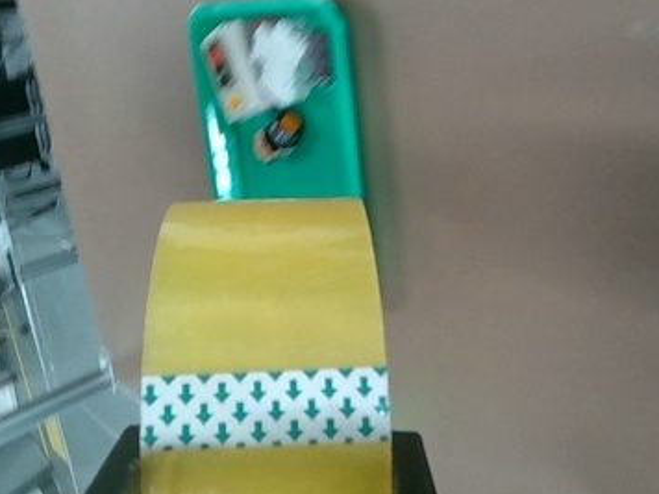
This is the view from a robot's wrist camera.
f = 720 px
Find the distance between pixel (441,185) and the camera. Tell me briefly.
Pixel (441,185) appears at a camera distance of 67.5 cm.
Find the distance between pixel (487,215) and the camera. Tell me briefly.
Pixel (487,215) appears at a camera distance of 64.7 cm.
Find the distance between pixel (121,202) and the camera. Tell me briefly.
Pixel (121,202) appears at a camera distance of 122.2 cm.
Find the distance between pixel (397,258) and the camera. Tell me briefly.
Pixel (397,258) appears at a camera distance of 75.5 cm.
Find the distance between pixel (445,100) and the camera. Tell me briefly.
Pixel (445,100) appears at a camera distance of 63.9 cm.
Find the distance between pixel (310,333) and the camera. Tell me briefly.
Pixel (310,333) appears at a camera distance of 14.8 cm.
